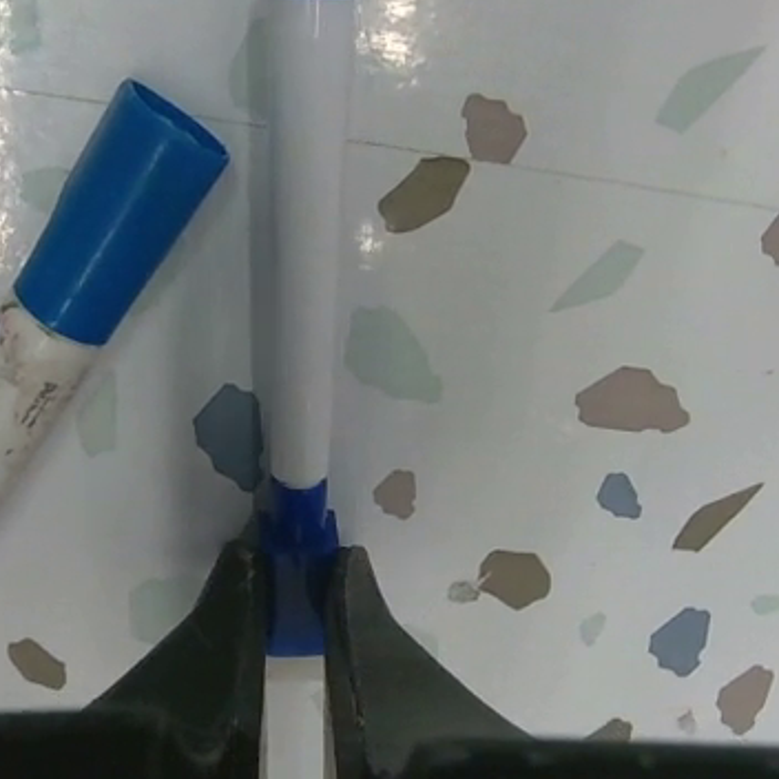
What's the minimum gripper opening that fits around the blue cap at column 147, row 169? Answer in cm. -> approximately 1.5cm
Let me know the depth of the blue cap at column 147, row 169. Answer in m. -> approximately 0.107m
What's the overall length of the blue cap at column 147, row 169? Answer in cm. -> approximately 3.2cm
